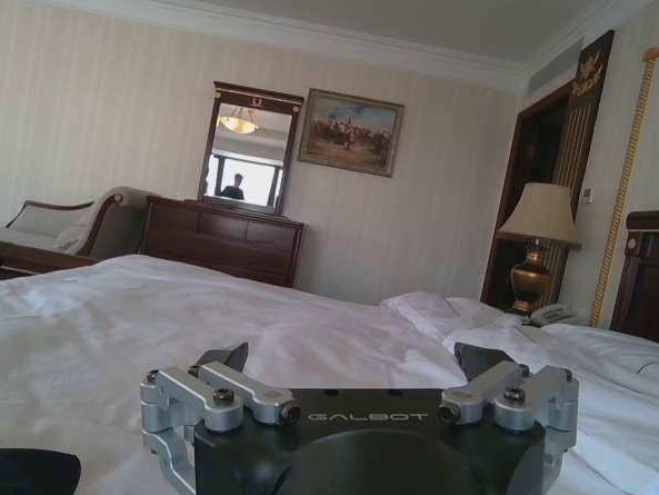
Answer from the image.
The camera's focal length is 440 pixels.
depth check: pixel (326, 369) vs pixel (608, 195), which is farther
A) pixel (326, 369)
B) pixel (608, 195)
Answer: B
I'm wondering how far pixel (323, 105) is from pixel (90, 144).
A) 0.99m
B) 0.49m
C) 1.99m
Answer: C
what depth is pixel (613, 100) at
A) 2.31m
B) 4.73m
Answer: A
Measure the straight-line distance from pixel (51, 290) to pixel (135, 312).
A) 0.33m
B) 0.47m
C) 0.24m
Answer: C
